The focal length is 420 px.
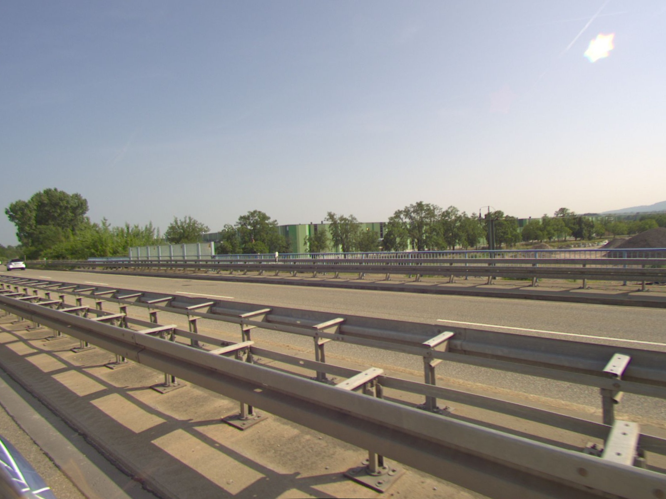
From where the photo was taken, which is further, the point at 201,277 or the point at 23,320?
the point at 201,277

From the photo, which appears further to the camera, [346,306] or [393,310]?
[346,306]

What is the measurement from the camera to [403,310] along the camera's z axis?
10.5 metres

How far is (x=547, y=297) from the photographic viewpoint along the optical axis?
11.2 m

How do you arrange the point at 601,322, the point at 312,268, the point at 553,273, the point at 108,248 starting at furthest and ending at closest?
the point at 108,248, the point at 312,268, the point at 553,273, the point at 601,322

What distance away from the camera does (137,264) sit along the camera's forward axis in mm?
33927

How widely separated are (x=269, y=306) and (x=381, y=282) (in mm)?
5285

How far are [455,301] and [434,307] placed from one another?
1.53m

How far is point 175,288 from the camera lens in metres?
19.0

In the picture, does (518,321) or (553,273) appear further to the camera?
(553,273)

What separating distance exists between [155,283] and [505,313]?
18.7 metres

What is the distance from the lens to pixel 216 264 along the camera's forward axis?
2573cm

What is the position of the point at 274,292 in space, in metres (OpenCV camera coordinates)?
(-2.26, 1.60, 16.08)

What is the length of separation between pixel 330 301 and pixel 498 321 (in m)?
5.37

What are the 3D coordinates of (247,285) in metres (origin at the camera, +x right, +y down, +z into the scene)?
(-4.02, 1.62, 19.40)

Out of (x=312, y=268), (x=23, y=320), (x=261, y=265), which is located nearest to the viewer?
(x=23, y=320)

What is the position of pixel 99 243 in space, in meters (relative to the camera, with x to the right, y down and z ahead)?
(-27.61, -0.63, 49.30)

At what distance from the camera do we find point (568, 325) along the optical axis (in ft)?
26.0

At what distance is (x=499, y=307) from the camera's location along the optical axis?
33.9ft

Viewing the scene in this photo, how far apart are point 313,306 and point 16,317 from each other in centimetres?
678

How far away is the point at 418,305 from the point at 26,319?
9.22m

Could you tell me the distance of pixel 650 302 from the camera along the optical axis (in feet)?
31.9

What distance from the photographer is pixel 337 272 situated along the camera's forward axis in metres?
17.3
